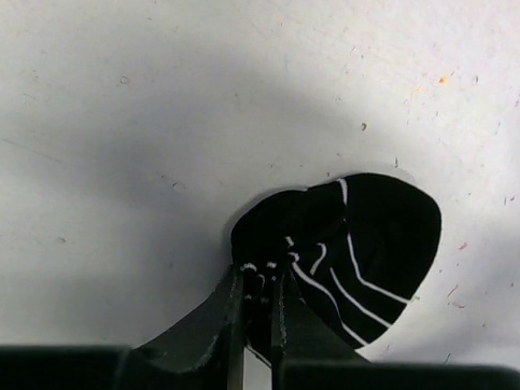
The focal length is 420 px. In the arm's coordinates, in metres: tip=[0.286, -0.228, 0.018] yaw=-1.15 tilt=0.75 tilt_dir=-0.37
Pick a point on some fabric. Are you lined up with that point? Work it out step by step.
Fabric: pixel (357, 237)
Spot straight below the gripper: (248, 264)
Error right in the picture ~ 0.045 m
Error up in the picture ~ 0.005 m
Picture right, in the arm's axes = (cos(yaw), sin(yaw)) = (cos(-1.15), sin(-1.15)) = (0.408, -0.913)
Picture up, in the arm's axes = (-sin(yaw), cos(yaw)) = (0.913, 0.408)
Move = error right * picture right + error up * picture up = 0.045 * (0.408, -0.913) + 0.005 * (0.913, 0.408) = (0.023, -0.039) m
New position = tip + move = (0.286, -0.228) + (0.023, -0.039) = (0.309, -0.267) m
Length of the move = sqrt(0.023**2 + (-0.039)**2) = 0.045 m
Lined up (within 0.02 m)? 0.045 >= 0.02, so no
